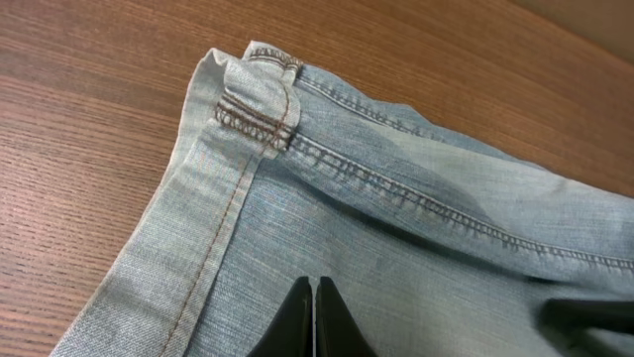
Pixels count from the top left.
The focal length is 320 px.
How far back from the lens is the spot at pixel <325, 304>? Roughly is fine.
0.07 metres
How far back from the lens is the spot at pixel <565, 263>? Roughly is fine.
0.21 metres
Depth to the spot at pixel <477, 313>, please. Roughly is fine.
0.19 metres
What's the depth of the spot at pixel <43, 311> in this frame? Roughly is fine.
0.13 metres
